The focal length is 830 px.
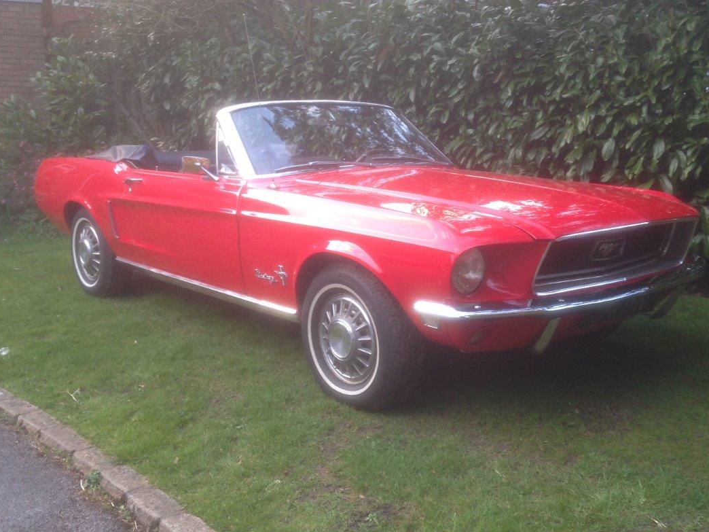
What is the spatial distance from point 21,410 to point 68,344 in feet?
3.82

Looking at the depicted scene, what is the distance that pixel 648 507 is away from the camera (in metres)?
3.25

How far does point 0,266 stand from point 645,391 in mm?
6838

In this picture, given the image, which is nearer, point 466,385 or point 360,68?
point 466,385

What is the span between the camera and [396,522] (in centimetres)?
329

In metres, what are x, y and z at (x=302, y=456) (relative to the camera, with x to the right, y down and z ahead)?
(-0.24, 0.89, 3.91)

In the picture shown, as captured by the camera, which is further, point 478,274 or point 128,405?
point 128,405

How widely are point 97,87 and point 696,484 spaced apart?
10.8 meters

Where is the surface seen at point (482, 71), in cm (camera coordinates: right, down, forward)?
(109, -166, 701)

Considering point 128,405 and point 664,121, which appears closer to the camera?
point 128,405

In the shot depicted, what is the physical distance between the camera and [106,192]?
657 cm

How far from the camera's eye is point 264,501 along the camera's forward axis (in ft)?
11.5

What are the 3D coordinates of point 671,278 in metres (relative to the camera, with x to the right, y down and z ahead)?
(1.67, 0.06, 4.33)

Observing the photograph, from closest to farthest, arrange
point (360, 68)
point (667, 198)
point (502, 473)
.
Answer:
point (502, 473) → point (667, 198) → point (360, 68)

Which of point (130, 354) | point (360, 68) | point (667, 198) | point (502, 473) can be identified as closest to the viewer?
point (502, 473)

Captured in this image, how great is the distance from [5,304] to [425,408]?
4280 millimetres

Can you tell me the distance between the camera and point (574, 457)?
373cm

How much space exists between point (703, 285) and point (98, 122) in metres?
9.28

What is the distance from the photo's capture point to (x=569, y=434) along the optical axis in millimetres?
3964

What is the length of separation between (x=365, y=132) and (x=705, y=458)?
310 centimetres

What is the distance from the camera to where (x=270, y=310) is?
4.94m

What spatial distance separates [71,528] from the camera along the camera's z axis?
3.53m

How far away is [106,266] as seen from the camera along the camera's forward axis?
6.82 meters
